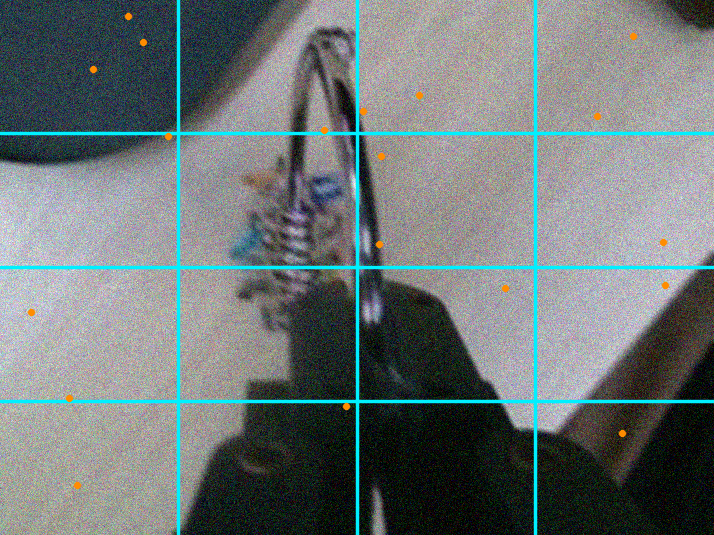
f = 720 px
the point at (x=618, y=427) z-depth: 381 millimetres.
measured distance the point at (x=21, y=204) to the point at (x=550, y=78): 211 millimetres.
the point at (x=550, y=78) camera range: 295 millimetres.
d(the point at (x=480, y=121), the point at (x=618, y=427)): 187 millimetres.
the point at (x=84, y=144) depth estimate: 267 millimetres.
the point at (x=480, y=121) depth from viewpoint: 292 millimetres.
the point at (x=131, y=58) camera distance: 265 millimetres.
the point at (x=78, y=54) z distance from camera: 261 millimetres.
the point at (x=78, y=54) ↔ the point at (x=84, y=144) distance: 33 millimetres.
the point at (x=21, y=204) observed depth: 265 millimetres.
